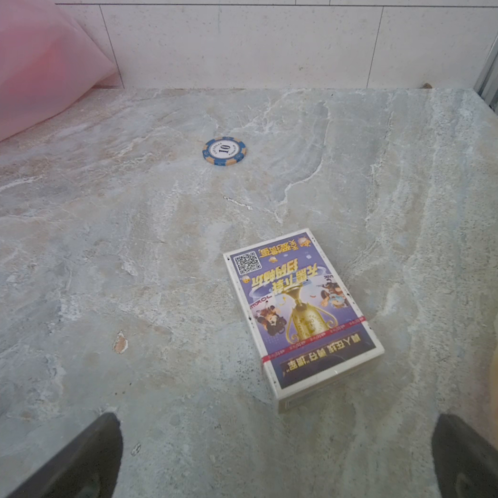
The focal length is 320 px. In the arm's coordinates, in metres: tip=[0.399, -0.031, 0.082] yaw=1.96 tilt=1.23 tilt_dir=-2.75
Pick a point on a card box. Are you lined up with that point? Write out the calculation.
Card box: at (301, 313)
Spot straight below the gripper: (277, 476)
Gap right in the image ≈ 0.012 m
Gap up in the image ≈ 0.066 m
Image right, in the arm's axes = (cos(yaw), sin(yaw)) = (cos(1.96), sin(1.96)) = (-0.379, 0.925)
Image up, in the arm's axes = (-sin(yaw), cos(yaw)) = (-0.925, -0.379)
Move = gap right · image right + gap up · image up = 0.012 · (-0.379, 0.925) + 0.066 · (-0.925, -0.379) = (-0.066, -0.014) m
Goal = tip + move = (0.399, -0.031) + (-0.066, -0.014) = (0.333, -0.045) m
Distance to move = √((-0.066)² + (-0.014)²) = 0.067 m
Lined up (within 0.02 m)? 0.067 ≥ 0.02, so no
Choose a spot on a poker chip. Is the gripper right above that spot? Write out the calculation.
Poker chip: at (225, 150)
Spot straight below the gripper: (277, 476)
Gap right in the image ≈ -0.053 m
Gap up in the image ≈ 0.242 m
Image right, in the arm's axes = (cos(yaw), sin(yaw)) = (cos(1.96), sin(1.96)) = (-0.379, 0.925)
Image up, in the arm's axes = (-sin(yaw), cos(yaw)) = (-0.925, -0.379)
Move = gap right · image right + gap up · image up = -0.053 · (-0.379, 0.925) + 0.242 · (-0.925, -0.379) = (-0.204, -0.141) m
Goal = tip + move = (0.399, -0.031) + (-0.204, -0.141) = (0.195, -0.172) m
Distance to move = √((-0.204)² + (-0.141)²) = 0.248 m
Lined up (within 0.02 m)? 0.248 ≥ 0.02, so no
